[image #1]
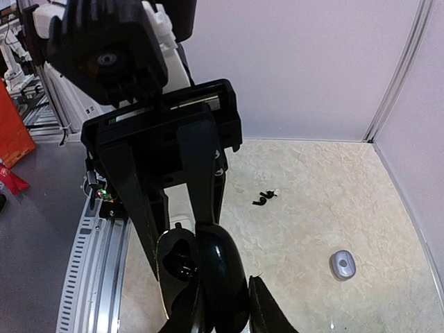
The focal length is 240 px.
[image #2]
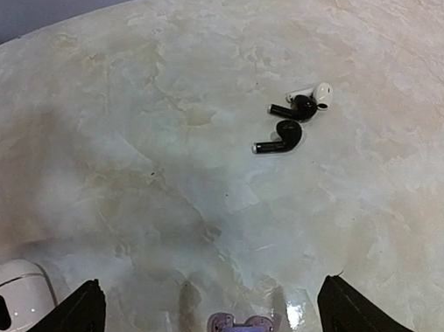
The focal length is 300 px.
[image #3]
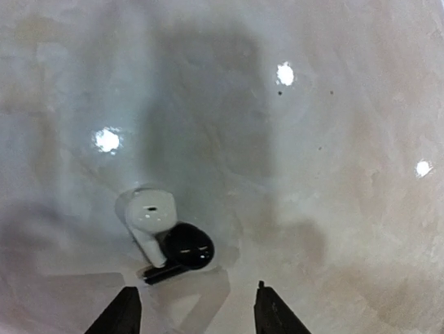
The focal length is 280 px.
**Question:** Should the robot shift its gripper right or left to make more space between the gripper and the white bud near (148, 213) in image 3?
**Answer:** right

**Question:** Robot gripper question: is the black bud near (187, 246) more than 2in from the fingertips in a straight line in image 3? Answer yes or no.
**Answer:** no

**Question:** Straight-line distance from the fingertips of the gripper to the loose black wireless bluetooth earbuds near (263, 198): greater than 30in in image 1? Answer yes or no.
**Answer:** no

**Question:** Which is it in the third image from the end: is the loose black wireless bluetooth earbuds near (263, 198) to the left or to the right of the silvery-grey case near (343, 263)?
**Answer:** left

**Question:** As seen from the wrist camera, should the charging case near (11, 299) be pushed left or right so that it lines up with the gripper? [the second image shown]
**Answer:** right

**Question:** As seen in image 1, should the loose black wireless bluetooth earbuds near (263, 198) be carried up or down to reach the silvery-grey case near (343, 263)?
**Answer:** down

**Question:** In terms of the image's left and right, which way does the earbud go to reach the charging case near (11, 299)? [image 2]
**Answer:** left

